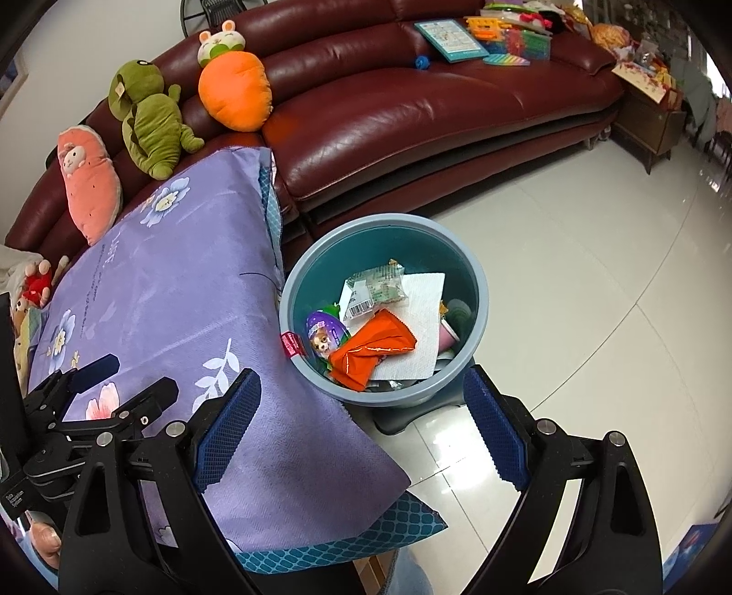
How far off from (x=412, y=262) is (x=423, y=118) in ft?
1.35

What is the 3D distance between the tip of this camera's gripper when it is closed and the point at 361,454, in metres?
0.13

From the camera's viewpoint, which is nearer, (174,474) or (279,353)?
(174,474)

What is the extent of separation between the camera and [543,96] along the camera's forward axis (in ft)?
1.99

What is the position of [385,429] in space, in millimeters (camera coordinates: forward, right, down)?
(593, 54, 306)

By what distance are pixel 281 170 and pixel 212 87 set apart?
1.694ft

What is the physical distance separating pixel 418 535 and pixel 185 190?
63.2 centimetres

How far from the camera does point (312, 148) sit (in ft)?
1.84

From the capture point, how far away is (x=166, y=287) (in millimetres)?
302

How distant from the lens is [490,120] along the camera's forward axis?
1.954 feet

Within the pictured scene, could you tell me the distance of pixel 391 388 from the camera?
11.22 inches

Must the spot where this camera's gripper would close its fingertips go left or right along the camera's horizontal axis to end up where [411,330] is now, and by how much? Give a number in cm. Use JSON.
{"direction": "right", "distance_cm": 5.1}

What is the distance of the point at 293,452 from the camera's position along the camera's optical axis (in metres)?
0.18

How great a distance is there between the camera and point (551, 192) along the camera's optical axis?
87.1cm

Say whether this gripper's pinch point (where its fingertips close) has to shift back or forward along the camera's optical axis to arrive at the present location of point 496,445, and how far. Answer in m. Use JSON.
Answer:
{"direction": "back", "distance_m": 0.054}

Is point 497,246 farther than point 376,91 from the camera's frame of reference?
Yes

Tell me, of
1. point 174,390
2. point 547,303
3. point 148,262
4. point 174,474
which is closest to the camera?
point 174,474

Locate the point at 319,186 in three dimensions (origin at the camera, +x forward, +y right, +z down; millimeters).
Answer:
(574, -91, -235)

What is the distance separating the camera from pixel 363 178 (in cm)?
60.8

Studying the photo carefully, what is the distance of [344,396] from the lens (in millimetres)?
253

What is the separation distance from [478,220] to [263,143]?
28.36 inches

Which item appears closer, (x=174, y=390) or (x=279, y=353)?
(x=174, y=390)

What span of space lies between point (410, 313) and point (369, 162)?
42.4 cm

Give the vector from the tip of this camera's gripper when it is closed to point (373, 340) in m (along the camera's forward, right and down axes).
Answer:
(0.166, 0.011, 0.011)

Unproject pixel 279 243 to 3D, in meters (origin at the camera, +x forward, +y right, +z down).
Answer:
(0.503, -0.153, -0.097)

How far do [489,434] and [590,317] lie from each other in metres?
0.81

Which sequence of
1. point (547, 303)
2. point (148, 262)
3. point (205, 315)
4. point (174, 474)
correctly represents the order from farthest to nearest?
point (547, 303), point (148, 262), point (205, 315), point (174, 474)
